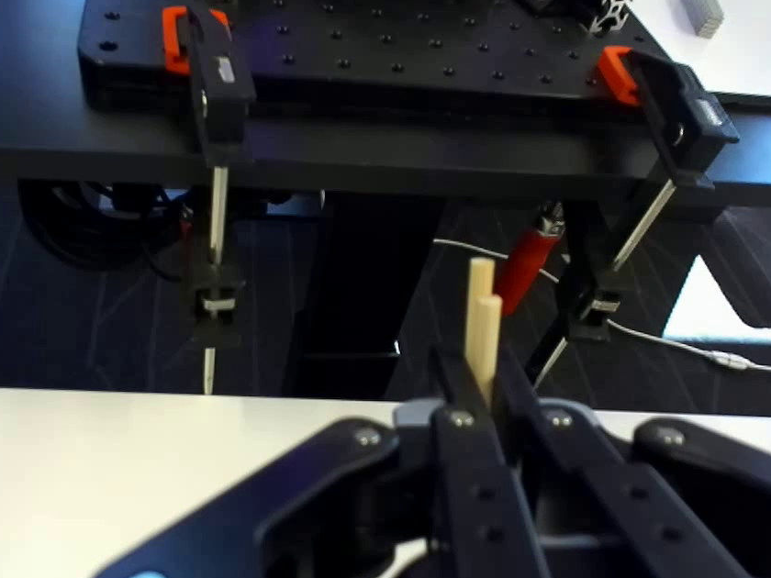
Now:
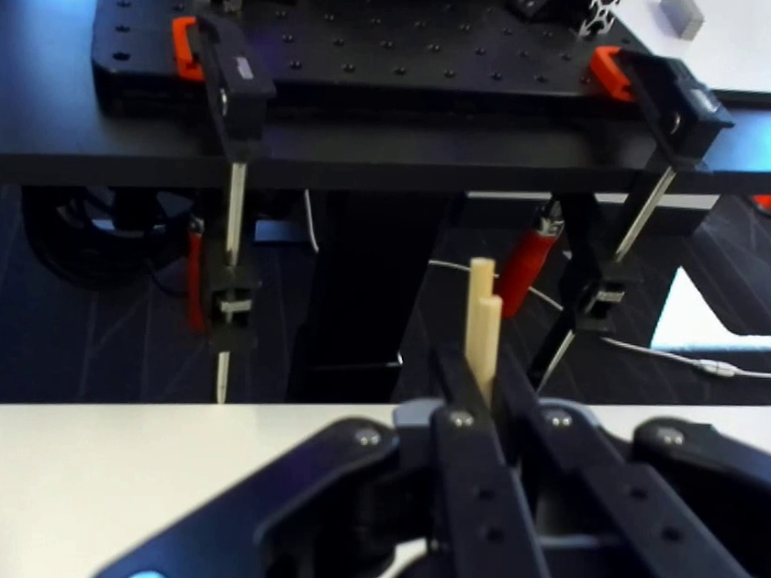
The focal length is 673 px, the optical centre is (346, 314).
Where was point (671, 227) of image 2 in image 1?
[690, 217]
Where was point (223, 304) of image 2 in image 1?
[206, 302]
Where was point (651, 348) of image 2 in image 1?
[663, 337]
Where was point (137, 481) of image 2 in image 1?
[118, 472]
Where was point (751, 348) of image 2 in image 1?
[766, 341]
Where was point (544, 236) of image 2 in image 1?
[545, 236]
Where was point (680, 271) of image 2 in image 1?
[698, 259]
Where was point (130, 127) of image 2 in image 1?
[116, 122]
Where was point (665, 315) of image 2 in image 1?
[679, 305]
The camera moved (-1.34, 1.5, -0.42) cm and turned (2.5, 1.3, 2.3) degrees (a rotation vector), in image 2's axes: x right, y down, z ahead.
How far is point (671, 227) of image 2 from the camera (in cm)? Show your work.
In image 1: (690, 217)
Lens distortion: small
With the camera's turn undone = (690, 217) rotated by (-2.5, -1.3, -2.3) degrees = (666, 235)
Parallax in y = 235 - 227 = 8 px, too small to triangulate
Depth: about 188.0 cm
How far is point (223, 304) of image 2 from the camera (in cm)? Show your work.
In image 1: (206, 302)
Lens distortion: small
With the camera's turn undone = (206, 302) rotated by (-2.5, -1.3, -2.3) degrees = (190, 337)
Parallax in x = 190 - 223 = -33 px
Pixels from centre = 190 - 346 = -156 px
Depth = (focal length * move right - pixels from centre * move ahead) / parallax = (673 * (-1.34) - (-156) * (-0.42)) / (-33) = (-901.82 - 65.52) / (-33) = -967.34 / (-33) = 29.3 cm
